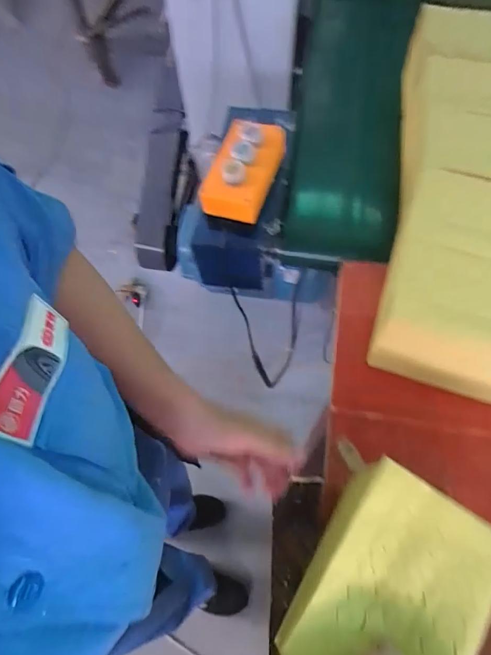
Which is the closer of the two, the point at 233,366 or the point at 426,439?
the point at 426,439

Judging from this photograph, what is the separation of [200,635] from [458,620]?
1.04m

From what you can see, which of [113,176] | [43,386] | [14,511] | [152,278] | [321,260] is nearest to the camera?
[14,511]

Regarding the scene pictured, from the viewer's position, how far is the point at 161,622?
2.145 feet

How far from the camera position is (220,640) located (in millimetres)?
1028

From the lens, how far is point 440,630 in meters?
0.26

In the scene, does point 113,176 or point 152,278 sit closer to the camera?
point 152,278

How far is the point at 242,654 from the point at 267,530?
303 millimetres

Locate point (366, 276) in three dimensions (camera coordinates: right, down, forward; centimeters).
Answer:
(16.7, -6.9, 53.9)

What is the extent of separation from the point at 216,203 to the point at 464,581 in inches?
18.07

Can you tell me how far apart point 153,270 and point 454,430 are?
3.557 feet

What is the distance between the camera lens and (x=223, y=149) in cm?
52.7

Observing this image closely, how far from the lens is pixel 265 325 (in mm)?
1257

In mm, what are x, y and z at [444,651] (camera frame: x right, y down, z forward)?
(140, 228, 259)

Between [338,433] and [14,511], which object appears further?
[338,433]

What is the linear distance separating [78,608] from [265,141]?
537mm

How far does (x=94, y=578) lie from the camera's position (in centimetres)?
21.2

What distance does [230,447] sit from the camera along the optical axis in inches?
15.35

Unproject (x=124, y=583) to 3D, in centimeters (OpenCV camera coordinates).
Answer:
(-6.9, 14.7, 22.3)

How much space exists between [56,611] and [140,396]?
212 mm

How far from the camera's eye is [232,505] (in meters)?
1.16

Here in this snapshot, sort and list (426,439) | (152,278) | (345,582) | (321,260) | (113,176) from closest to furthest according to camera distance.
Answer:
(345,582), (426,439), (321,260), (152,278), (113,176)

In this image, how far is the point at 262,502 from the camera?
1.15 meters
